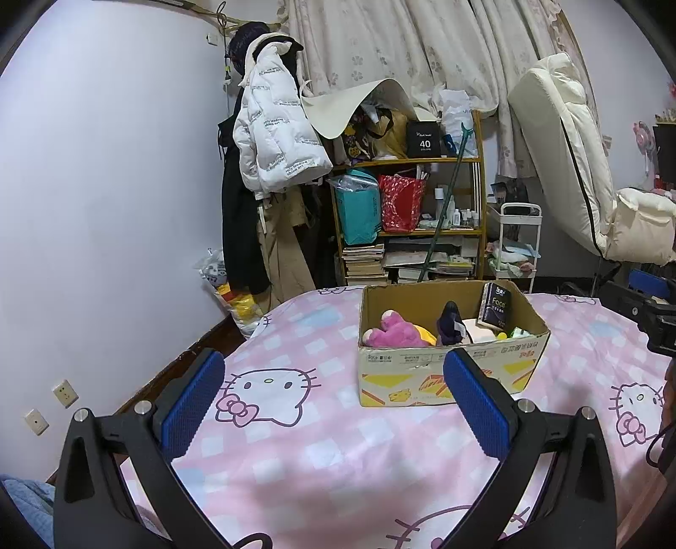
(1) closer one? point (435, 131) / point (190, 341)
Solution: point (435, 131)
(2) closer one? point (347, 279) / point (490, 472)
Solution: point (490, 472)
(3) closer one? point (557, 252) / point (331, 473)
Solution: point (331, 473)
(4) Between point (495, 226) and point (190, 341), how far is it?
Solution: 155.0 cm
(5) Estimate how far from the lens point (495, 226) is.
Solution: 102.7 cm
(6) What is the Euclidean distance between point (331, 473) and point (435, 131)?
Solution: 118.1 cm
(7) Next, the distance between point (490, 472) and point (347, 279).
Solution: 111.0 cm
